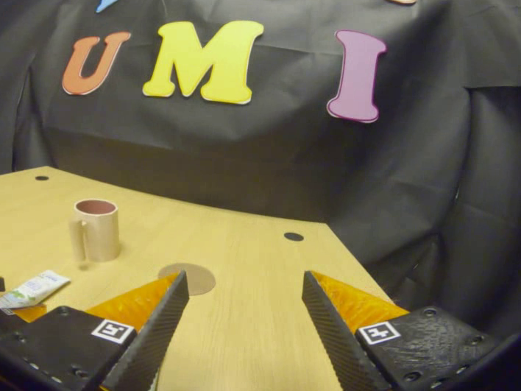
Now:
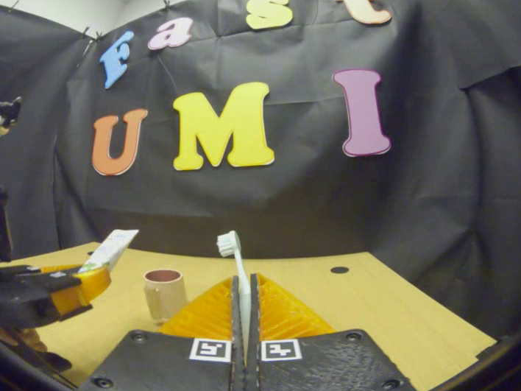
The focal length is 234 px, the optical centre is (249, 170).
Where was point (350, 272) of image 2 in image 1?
[304, 242]
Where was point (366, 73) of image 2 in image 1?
[372, 40]
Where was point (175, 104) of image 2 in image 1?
[160, 30]
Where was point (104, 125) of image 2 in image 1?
[83, 45]
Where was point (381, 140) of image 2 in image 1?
[369, 108]
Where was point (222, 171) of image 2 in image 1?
[192, 103]
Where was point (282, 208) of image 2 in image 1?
[244, 157]
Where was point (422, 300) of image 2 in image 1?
[375, 289]
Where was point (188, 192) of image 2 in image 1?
[150, 120]
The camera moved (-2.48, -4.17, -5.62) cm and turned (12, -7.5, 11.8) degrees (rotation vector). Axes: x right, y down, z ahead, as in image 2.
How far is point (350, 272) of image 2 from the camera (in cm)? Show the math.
Match in image 1: (304, 242)
Lens distortion: too large to triangulate
Estimated depth ≈ 55.2 cm
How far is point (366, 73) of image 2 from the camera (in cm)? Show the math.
Match in image 1: (372, 40)
Lens distortion: too large to triangulate
Estimated depth ≈ 58.8 cm
